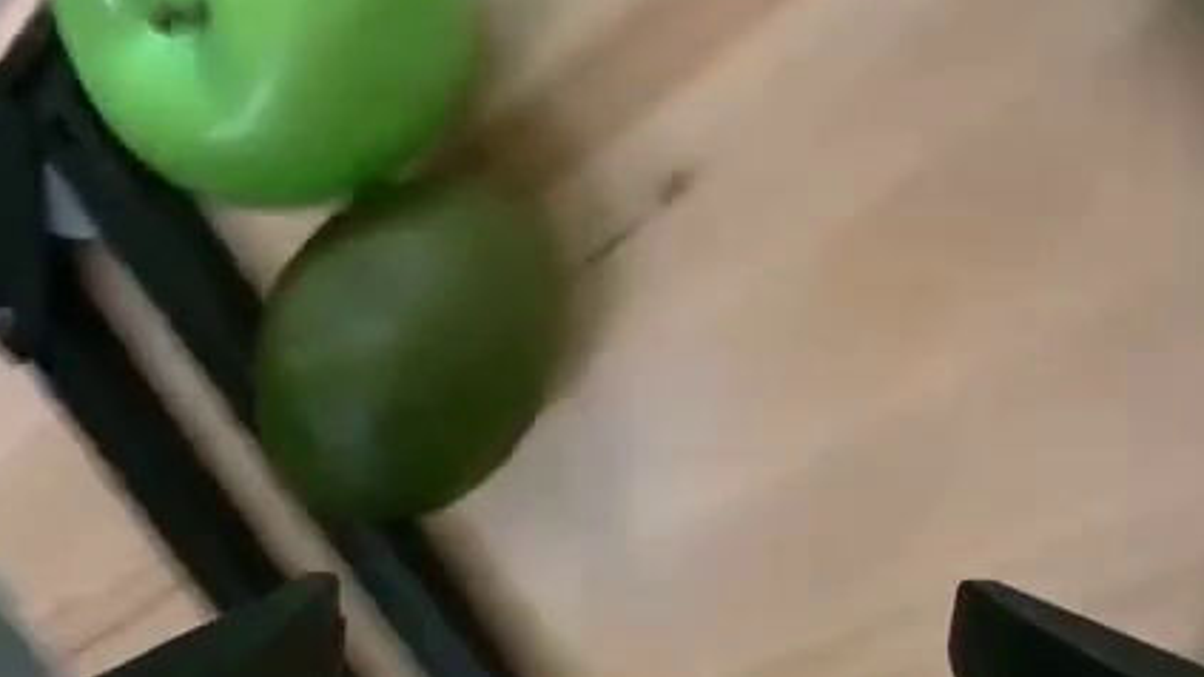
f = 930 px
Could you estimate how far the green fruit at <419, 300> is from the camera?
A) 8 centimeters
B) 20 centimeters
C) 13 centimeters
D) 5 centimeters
B
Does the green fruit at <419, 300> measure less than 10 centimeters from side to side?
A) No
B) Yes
B
